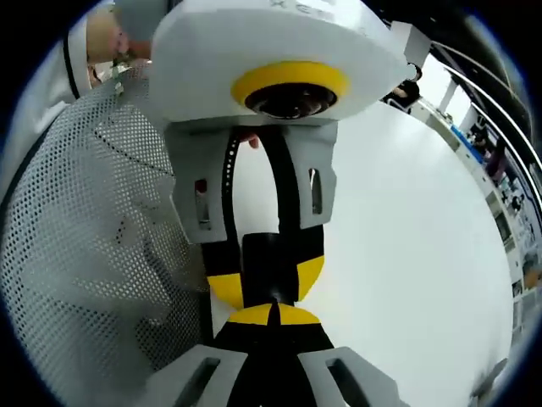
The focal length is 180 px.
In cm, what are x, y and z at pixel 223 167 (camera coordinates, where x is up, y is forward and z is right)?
(2.4, 7.9, -2.3)

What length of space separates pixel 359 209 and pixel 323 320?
13.8cm

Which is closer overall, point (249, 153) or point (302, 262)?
point (302, 262)

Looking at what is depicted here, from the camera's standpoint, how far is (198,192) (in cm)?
8.4

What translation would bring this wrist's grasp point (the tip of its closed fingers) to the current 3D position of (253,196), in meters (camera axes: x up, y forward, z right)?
(0.079, 0.066, -0.032)

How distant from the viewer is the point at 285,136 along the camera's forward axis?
81 millimetres

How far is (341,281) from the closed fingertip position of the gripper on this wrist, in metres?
0.061

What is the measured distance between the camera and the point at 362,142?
30.0 cm

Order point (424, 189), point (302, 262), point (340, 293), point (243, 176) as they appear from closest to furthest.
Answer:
point (302, 262), point (340, 293), point (243, 176), point (424, 189)

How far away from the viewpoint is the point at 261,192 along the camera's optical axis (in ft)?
0.651

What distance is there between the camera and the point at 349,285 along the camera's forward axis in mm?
153

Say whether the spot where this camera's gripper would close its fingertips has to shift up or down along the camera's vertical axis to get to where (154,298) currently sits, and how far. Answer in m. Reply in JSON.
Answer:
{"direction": "down", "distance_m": 0.025}

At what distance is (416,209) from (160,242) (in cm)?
36.2

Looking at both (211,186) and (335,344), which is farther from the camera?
(335,344)

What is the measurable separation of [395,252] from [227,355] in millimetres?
208

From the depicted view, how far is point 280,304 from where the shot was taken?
0.102 m

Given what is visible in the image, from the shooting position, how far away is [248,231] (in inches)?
6.73

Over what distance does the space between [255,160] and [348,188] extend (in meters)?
0.128

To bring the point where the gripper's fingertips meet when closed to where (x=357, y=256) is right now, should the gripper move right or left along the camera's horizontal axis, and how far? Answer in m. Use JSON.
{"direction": "right", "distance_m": 0.078}

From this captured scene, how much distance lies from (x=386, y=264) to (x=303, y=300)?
4.18 inches

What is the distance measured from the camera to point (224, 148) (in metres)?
0.075

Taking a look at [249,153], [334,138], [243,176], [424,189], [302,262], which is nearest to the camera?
[334,138]

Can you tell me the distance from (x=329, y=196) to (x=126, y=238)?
0.189m

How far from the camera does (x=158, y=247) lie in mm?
162

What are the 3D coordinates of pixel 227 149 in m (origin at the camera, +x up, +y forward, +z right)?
(0.032, 0.078, -0.021)

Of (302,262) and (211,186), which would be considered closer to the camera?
(211,186)

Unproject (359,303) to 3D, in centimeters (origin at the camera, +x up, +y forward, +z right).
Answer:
(-8.2, 14.3, 8.3)
